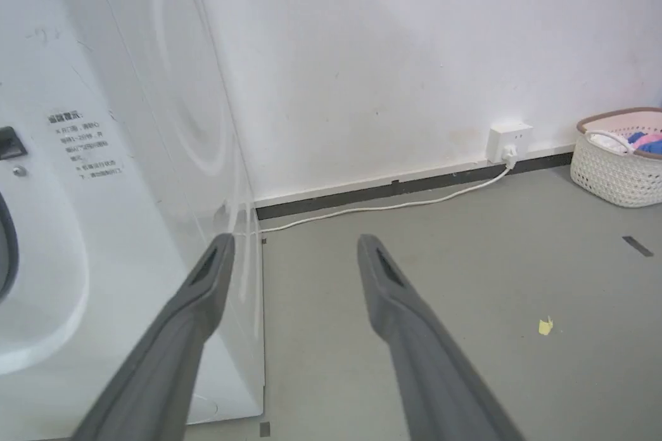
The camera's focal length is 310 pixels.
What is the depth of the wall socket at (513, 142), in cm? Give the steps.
True size ~ 11.0 cm
Endpoints: (487, 142), (529, 142)
Size in the image = 529 - 487 = 42 px
Depth = focal length * true size / size in the image = 310 * 11.0 / 42 = 81.2 cm
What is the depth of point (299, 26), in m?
0.63
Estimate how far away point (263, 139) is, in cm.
76.9
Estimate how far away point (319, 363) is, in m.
0.55
